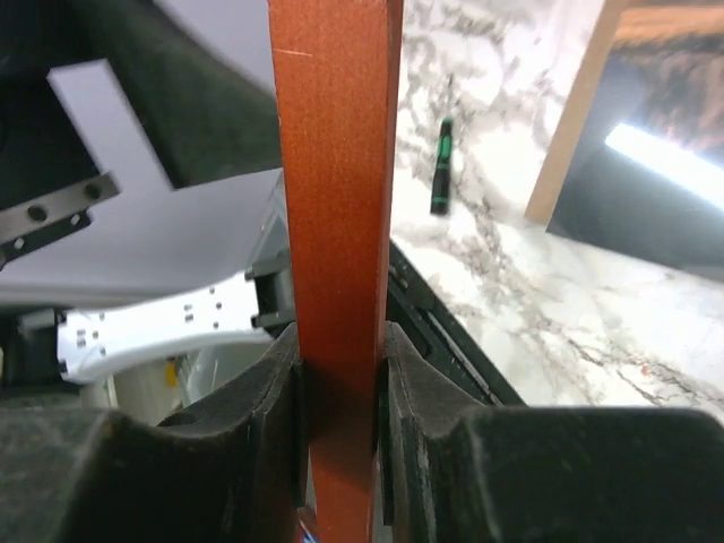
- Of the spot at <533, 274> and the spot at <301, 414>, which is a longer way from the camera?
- The spot at <533, 274>
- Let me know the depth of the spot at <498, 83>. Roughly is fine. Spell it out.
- Forty-two centimetres
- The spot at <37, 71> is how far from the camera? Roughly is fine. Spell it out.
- Fourteen centimetres
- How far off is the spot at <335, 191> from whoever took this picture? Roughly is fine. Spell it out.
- Eight centimetres
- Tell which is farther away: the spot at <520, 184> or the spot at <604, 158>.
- The spot at <520, 184>
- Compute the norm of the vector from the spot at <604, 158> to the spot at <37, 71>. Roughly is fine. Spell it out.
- Thirty-five centimetres
